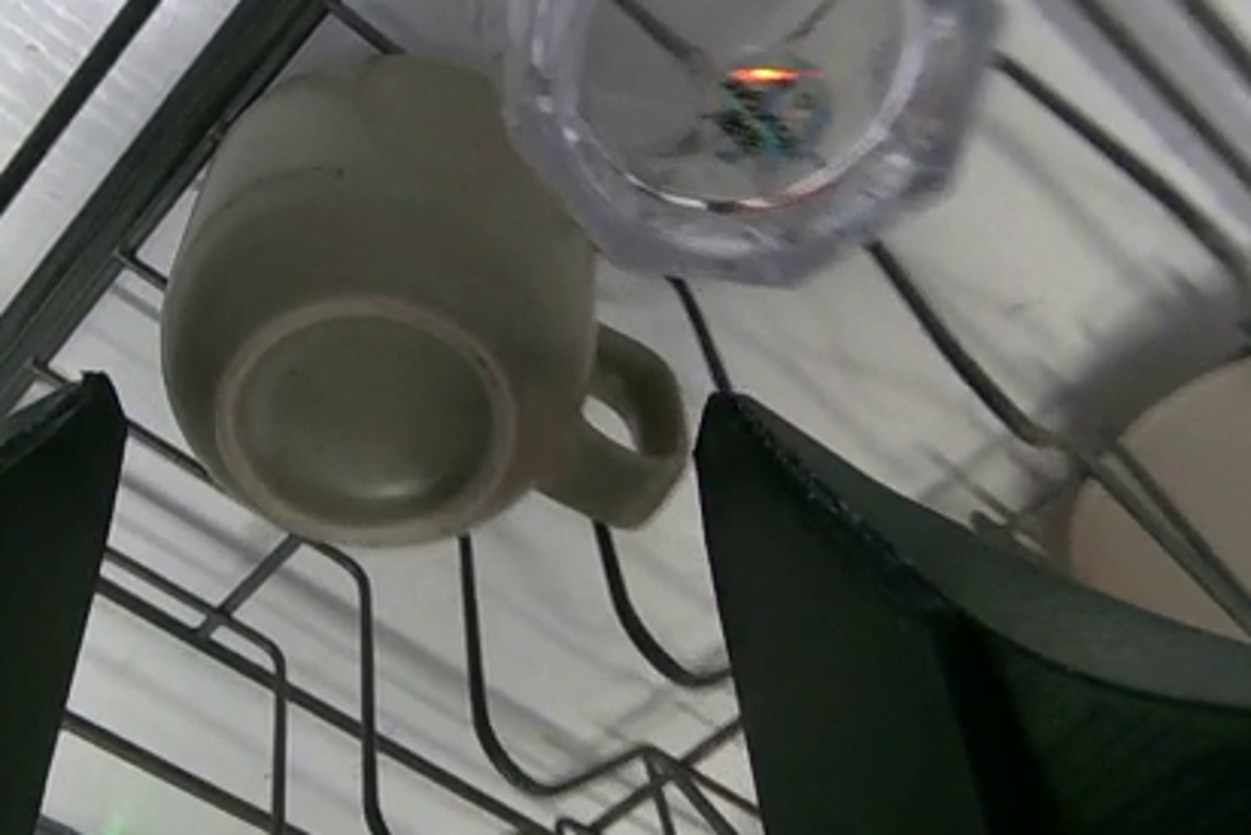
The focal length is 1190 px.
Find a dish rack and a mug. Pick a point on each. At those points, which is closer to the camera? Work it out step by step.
Dish rack: at (645, 833), depth ~ 32.1 cm
Mug: at (387, 353), depth ~ 15.1 cm
Comparison: 15.1 < 32.1
Answer: mug
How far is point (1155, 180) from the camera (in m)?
0.224
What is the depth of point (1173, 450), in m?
0.212
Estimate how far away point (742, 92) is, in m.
0.117
